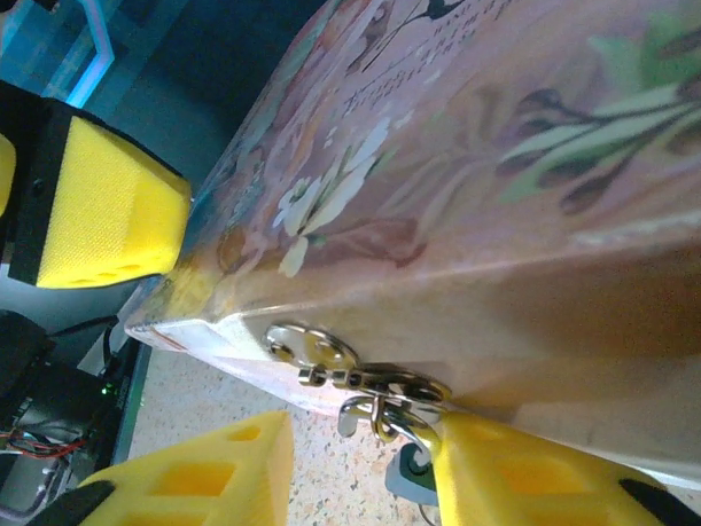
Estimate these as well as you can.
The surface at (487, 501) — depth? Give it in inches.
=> 2.4
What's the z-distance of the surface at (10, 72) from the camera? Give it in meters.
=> 0.560
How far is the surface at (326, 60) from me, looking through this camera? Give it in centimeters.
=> 15.5
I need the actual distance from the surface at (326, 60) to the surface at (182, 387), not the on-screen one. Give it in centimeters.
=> 26.3
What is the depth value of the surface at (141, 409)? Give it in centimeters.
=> 37.4
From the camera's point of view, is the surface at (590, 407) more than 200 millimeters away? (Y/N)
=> N
